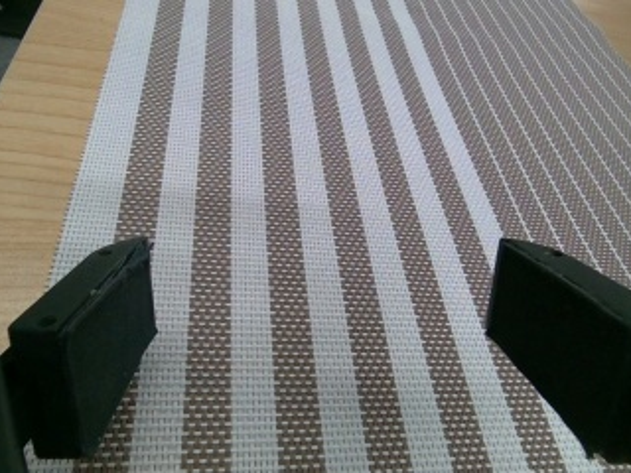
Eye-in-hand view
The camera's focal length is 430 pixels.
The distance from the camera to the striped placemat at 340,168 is 6.4 inches.
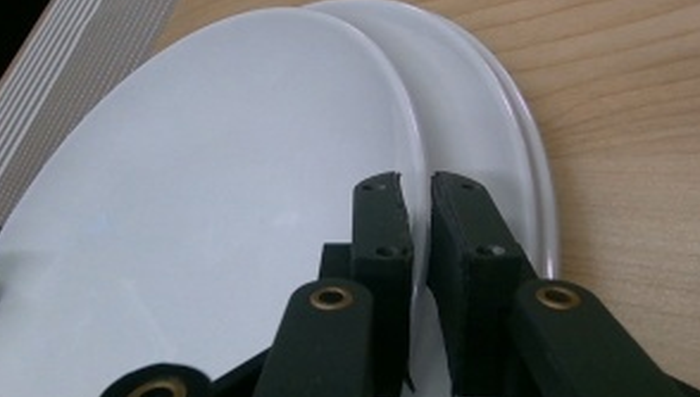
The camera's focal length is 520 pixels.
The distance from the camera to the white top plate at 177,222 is 7.8 inches.
